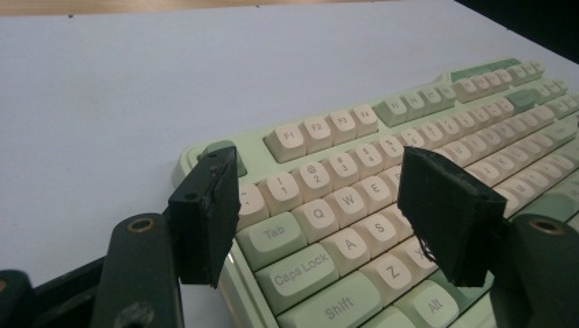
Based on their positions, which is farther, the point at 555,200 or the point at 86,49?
the point at 86,49

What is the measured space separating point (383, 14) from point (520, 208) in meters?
0.349

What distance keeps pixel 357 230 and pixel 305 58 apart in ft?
0.707

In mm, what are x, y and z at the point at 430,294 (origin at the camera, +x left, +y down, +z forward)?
(-60, 55, 124)

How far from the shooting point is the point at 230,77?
0.256 meters

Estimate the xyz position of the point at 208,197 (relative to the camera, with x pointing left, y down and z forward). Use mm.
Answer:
(20, 8, 72)

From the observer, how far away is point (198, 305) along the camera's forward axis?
134mm

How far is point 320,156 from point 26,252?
14.9cm

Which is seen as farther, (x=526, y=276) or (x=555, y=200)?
(x=555, y=200)

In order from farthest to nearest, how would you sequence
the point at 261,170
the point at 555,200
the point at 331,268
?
the point at 555,200 → the point at 261,170 → the point at 331,268

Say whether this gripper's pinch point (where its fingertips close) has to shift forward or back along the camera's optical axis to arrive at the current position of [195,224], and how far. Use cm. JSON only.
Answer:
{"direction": "back", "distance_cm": 4.2}

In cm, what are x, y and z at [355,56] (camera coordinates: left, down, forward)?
(-7.2, -11.7, 32.3)

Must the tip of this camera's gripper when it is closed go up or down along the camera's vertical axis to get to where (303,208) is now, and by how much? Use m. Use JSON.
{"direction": "down", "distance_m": 0.019}

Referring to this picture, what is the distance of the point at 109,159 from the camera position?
0.178 metres

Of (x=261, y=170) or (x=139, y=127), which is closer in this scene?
(x=261, y=170)

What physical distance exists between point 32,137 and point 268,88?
0.544 feet

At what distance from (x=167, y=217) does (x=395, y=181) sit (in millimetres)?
125

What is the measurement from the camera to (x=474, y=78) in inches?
9.66

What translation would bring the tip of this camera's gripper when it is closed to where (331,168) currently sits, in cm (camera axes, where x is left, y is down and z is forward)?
(-1.2, 0.0, 4.5)

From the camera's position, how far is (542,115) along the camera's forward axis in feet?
0.784

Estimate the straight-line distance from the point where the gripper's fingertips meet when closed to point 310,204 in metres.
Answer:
0.034

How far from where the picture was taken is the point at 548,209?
0.173 meters

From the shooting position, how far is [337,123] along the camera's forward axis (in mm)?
176

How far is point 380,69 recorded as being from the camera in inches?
12.35

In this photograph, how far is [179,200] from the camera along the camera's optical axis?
0.229ft

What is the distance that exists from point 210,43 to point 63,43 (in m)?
0.123

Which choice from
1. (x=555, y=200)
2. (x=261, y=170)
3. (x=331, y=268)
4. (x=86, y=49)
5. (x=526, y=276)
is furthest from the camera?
(x=86, y=49)
